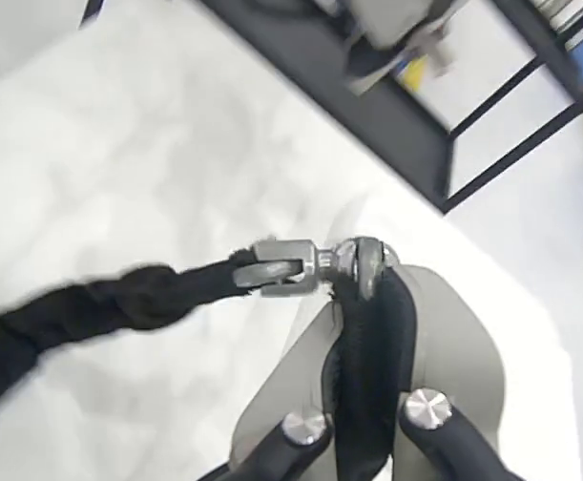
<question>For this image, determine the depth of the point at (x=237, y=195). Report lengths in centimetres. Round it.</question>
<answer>38 centimeters.</answer>
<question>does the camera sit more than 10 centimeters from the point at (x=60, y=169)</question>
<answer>Yes.</answer>
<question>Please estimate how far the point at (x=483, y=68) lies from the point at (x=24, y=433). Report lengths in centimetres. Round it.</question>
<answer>300 centimeters.</answer>
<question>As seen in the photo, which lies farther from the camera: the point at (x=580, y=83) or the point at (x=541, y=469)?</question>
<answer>The point at (x=580, y=83).</answer>
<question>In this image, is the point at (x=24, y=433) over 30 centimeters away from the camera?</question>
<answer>No.</answer>
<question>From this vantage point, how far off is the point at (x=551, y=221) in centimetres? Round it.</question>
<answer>237 centimeters.</answer>
